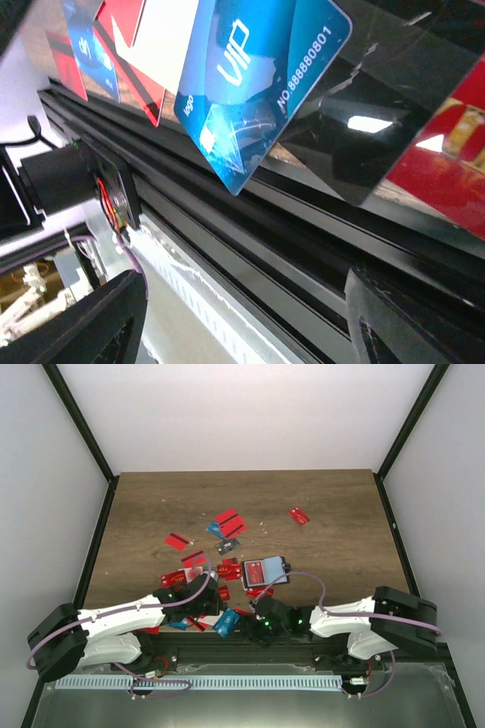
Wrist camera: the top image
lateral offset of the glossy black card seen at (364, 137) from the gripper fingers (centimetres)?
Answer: Right: 3.1 cm.
